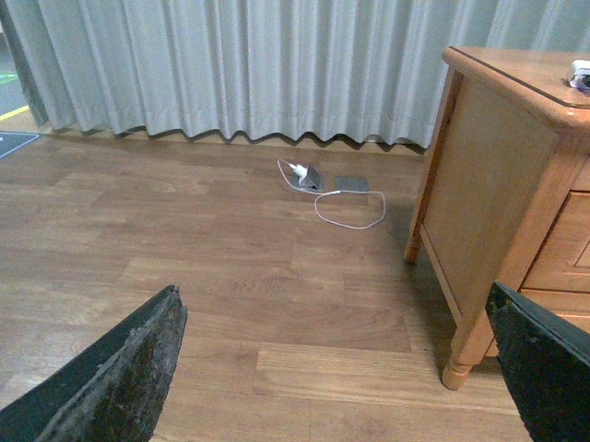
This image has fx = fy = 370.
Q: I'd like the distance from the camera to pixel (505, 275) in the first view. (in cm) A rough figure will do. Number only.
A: 50
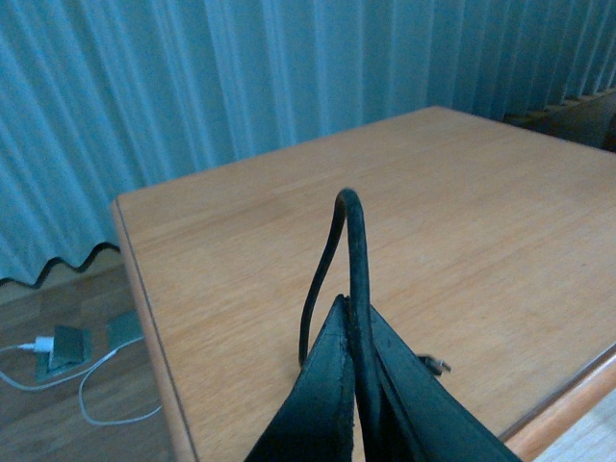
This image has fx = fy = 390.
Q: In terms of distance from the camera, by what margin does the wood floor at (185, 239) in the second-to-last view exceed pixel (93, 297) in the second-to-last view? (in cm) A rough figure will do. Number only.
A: 20
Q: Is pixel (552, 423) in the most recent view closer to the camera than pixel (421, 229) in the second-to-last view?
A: Yes.
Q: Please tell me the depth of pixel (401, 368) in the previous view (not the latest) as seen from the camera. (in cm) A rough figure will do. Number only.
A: 71
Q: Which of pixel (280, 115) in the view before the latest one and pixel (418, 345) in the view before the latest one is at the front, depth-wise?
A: pixel (418, 345) in the view before the latest one
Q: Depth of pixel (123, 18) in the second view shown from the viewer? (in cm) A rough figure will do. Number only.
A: 96
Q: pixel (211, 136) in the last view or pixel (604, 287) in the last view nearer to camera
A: pixel (604, 287) in the last view
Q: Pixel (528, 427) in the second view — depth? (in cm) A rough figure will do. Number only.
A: 18
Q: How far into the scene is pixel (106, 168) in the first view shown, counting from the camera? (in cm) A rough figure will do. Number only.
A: 142
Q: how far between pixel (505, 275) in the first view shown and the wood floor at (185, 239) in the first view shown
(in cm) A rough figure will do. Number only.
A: 82
